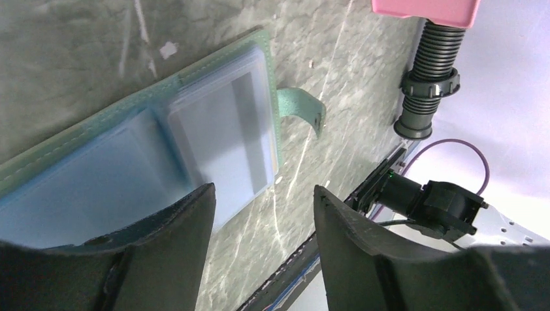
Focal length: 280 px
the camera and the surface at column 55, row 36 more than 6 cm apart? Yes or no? yes
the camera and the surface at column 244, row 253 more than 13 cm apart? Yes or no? yes
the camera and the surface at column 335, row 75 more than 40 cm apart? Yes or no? no
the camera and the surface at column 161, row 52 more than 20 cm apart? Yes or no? no
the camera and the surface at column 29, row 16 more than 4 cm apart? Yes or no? yes
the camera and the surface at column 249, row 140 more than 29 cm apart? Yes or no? no
